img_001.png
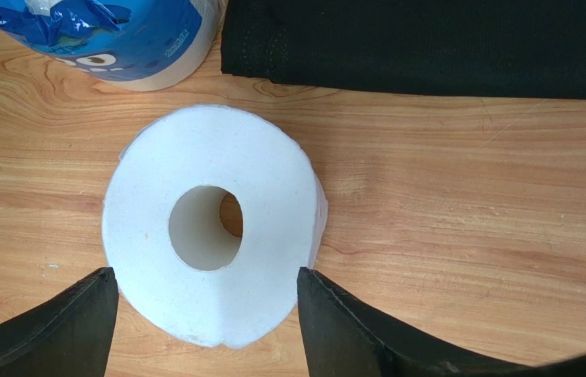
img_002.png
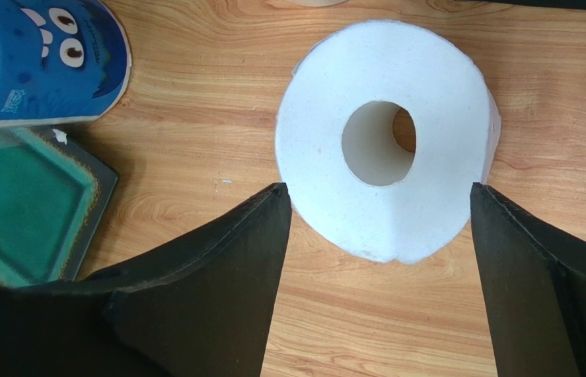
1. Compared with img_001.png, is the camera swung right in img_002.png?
no
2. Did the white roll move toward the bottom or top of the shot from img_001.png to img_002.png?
top
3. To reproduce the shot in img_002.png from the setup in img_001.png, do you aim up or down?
down
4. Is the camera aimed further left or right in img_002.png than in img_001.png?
left
